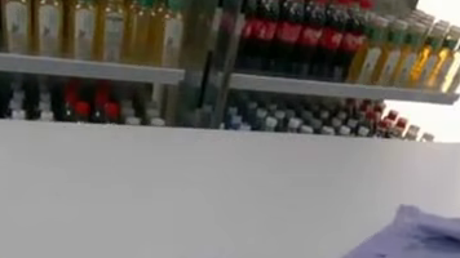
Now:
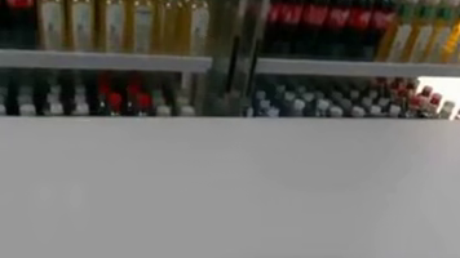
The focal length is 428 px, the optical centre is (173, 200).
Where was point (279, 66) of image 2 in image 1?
[252, 82]
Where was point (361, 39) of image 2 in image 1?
[332, 59]
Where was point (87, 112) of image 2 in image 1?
[51, 119]
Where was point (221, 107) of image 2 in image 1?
[192, 121]
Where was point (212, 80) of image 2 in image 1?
[184, 93]
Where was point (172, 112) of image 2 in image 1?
[142, 123]
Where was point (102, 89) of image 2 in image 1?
[69, 97]
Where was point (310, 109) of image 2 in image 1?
[282, 126]
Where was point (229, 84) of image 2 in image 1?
[201, 98]
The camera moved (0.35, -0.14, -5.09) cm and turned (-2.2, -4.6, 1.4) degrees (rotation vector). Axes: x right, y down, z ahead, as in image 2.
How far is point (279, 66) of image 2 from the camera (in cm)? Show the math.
Same point in image 1: (252, 82)
Lens distortion: small
Without the rotation = (252, 82) rotated by (2.2, 4.6, -1.4) degrees = (286, 59)
Parallax in x = 286 - 279 = 7 px, too small to triangulate
Estimated depth ≈ 116.7 cm
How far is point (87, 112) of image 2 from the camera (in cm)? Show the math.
Same point in image 1: (51, 119)
Lens distortion: small
Without the rotation = (51, 119) rotated by (2.2, 4.6, -1.4) degrees = (84, 106)
Parallax in y = 106 - 112 = -6 px, too small to triangulate
Estimated depth ≈ 111.6 cm
